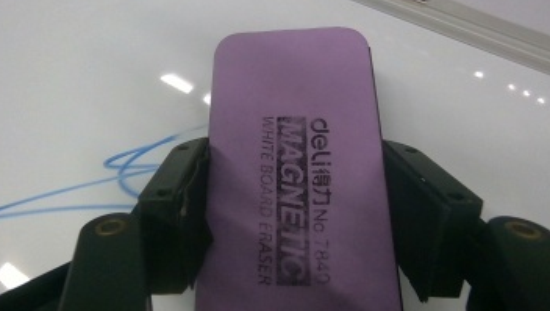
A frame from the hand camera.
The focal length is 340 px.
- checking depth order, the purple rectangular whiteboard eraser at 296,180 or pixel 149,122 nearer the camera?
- The purple rectangular whiteboard eraser at 296,180 is closer to the camera.
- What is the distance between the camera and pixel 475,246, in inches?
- It's roughly 2.7in from the lens.
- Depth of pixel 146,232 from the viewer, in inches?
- 2.7in.
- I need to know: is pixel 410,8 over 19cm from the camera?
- no
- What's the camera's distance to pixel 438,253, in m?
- That's 0.069m.
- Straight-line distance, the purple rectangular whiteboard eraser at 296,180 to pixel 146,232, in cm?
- ~3.6cm
